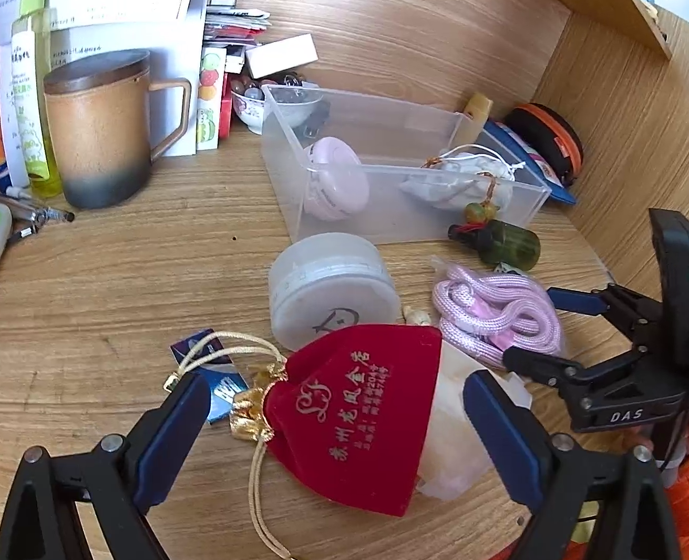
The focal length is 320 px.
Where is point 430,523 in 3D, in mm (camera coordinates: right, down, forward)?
(45, 126, 128)

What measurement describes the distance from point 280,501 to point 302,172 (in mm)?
177

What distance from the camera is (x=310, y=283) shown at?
0.136 metres

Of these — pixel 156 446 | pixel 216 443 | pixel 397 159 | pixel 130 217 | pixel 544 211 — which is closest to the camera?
pixel 156 446

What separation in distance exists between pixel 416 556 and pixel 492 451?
0.306 ft

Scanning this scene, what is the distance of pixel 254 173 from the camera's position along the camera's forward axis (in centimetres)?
28.4

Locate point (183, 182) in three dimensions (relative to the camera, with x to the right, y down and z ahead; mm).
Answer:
(-142, -86, 251)

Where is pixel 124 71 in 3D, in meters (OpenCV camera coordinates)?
(-0.145, -0.140, 0.144)

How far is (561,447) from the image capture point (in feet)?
0.199

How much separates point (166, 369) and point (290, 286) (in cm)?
8.6

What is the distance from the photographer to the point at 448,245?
28.8cm

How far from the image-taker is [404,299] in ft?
0.749

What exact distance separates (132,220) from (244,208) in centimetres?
9.3

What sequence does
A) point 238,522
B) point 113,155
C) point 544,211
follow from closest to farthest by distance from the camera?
1. point 238,522
2. point 113,155
3. point 544,211

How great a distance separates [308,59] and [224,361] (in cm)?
30.8

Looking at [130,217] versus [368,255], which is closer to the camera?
[368,255]

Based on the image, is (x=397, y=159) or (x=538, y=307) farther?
(x=397, y=159)

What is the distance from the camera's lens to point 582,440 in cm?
17.9

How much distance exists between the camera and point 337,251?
148 mm

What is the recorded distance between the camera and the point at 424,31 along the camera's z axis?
350 millimetres

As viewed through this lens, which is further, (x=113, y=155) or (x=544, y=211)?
(x=544, y=211)

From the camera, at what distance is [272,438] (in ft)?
0.443

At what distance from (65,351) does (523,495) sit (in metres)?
0.219
